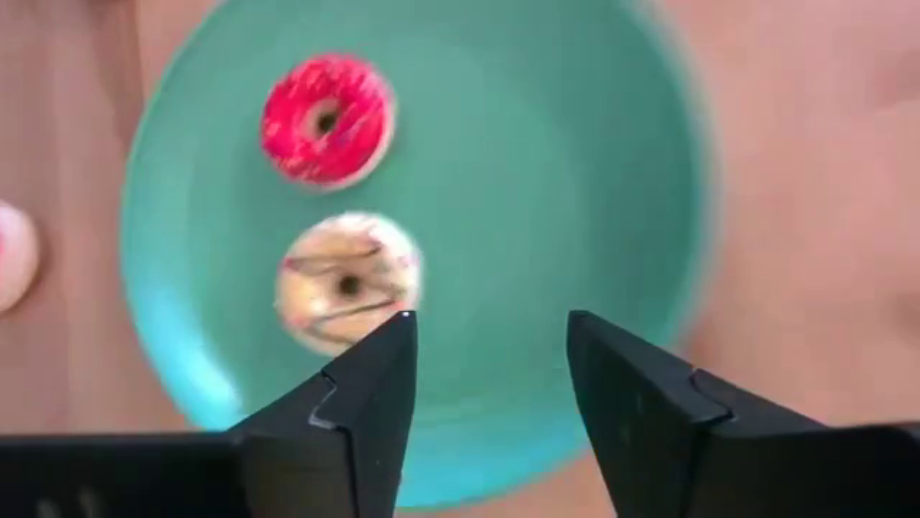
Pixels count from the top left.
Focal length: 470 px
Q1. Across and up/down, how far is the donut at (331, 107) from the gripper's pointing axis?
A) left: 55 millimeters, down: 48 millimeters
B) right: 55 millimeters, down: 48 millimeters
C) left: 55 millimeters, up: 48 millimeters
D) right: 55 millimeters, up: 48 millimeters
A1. C)

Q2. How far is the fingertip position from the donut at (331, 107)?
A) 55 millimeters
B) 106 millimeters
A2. B)

